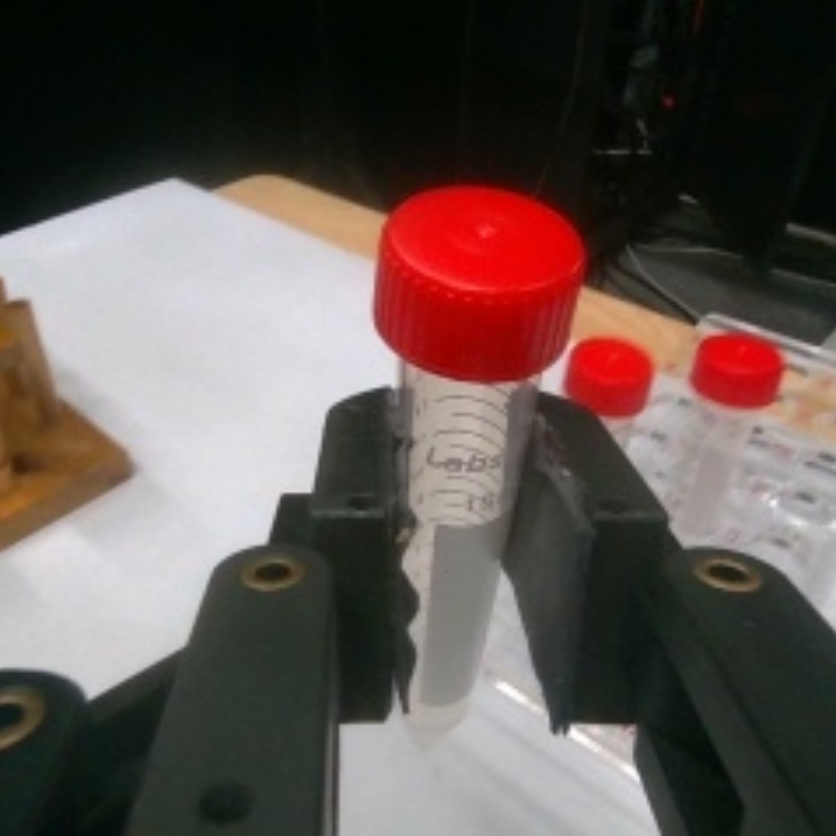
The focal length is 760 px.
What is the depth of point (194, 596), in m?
0.286
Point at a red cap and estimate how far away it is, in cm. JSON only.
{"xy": [480, 260], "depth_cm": 6.3}
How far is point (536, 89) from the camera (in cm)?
142.7
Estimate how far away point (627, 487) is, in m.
0.075
